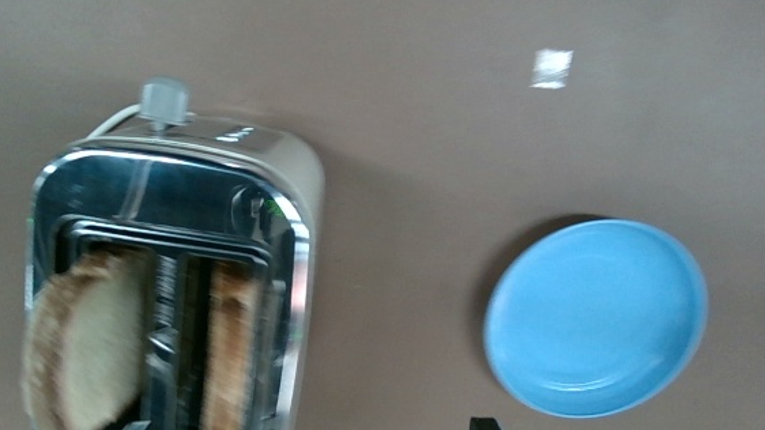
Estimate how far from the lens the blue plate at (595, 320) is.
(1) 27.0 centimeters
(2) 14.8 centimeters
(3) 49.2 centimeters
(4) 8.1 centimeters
3
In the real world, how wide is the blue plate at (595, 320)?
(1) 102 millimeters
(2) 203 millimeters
2
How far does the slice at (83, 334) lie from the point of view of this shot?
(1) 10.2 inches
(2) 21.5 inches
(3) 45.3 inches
1
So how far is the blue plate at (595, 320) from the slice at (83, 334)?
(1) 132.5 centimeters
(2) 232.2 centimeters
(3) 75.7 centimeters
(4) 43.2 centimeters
4
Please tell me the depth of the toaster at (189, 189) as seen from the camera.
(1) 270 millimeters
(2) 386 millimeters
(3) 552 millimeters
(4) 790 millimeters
1
